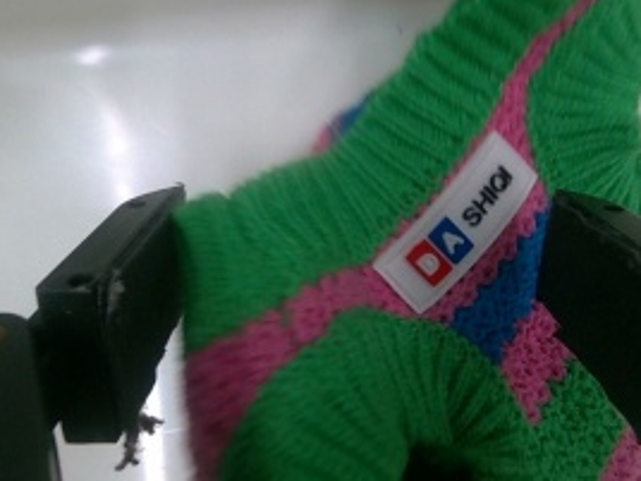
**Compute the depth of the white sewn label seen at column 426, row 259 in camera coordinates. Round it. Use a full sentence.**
The depth of the white sewn label seen at column 426, row 259 is 9 cm.

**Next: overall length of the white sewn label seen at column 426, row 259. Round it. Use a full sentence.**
The maximum extent of the white sewn label seen at column 426, row 259 is roughly 3 cm.

